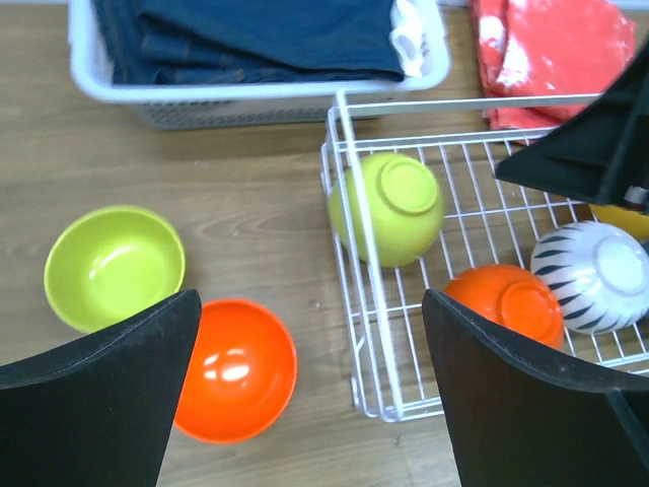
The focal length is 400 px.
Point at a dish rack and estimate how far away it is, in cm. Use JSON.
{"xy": [497, 218], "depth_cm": 46.4}
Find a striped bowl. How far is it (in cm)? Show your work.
Position in the image: (593, 266)
Endpoints: (566, 225), (628, 325)
Size in pixels = sqrt((628 - 566)^2 + (325 - 225)^2) = 118 px
Real size: about 10.4 cm
Depth = focal length * real size / size in pixels = 400 * 10.4 / 118 = 35.3 cm
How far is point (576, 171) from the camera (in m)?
0.25
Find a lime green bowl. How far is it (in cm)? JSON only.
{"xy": [116, 263], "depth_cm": 37.3}
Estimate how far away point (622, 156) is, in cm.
22.7
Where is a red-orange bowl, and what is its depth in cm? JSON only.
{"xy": [241, 370], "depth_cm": 35.0}
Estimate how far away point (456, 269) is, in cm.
43.7
